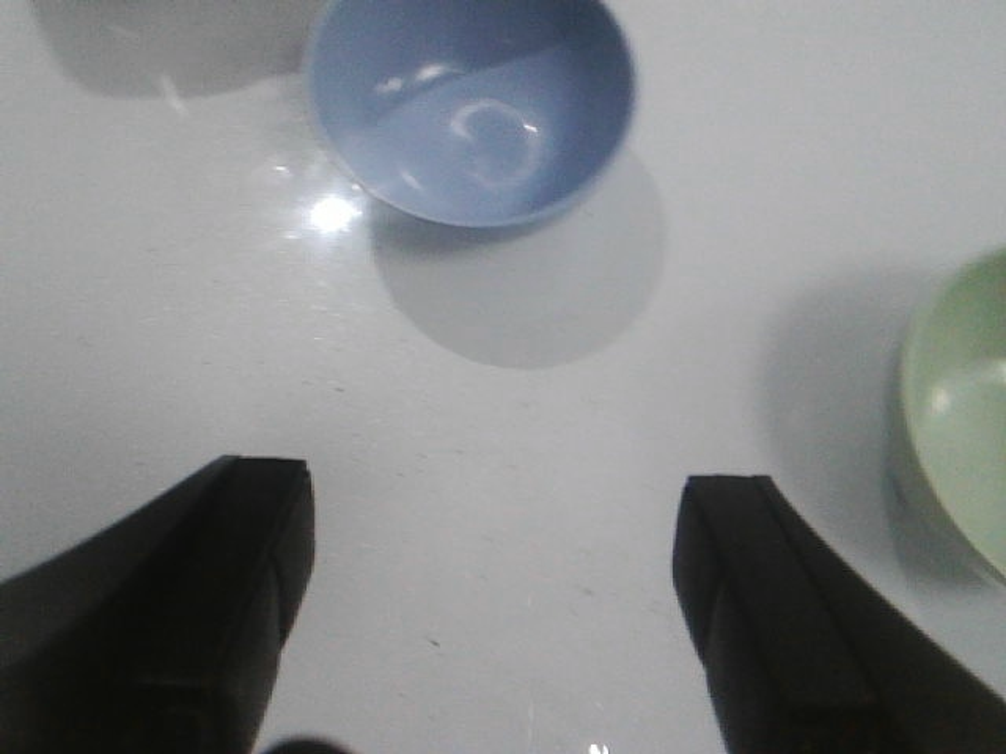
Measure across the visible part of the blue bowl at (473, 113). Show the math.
Real size ≈ 12.6 cm
Edges: (315, 113), (631, 113)
Size in the image = 631 − 315 = 316 px
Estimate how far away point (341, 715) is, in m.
0.288
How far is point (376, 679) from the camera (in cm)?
29.2
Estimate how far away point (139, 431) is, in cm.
32.0
